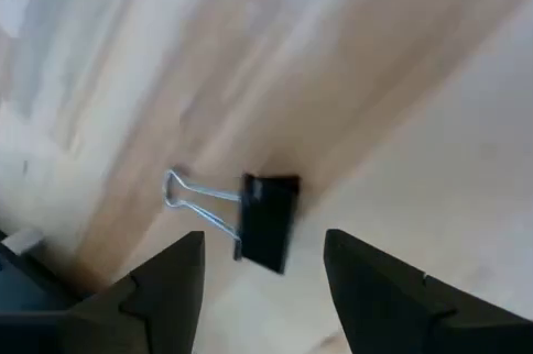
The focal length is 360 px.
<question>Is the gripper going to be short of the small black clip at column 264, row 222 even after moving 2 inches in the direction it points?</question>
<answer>No.</answer>
